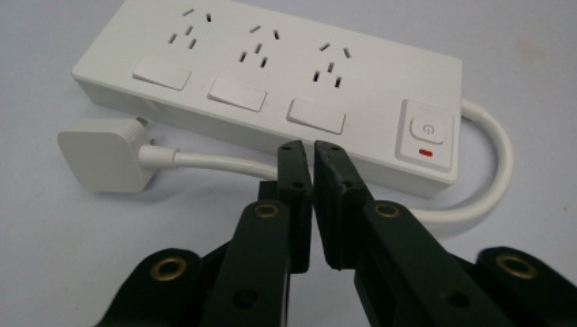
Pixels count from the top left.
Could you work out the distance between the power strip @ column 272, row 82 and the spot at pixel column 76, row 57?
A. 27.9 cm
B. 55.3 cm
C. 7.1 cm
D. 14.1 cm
D
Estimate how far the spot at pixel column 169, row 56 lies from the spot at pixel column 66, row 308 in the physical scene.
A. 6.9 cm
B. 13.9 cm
B
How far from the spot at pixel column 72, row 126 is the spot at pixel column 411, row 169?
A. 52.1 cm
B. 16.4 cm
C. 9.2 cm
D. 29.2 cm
B
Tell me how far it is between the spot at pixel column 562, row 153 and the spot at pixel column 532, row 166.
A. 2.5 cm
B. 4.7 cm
A
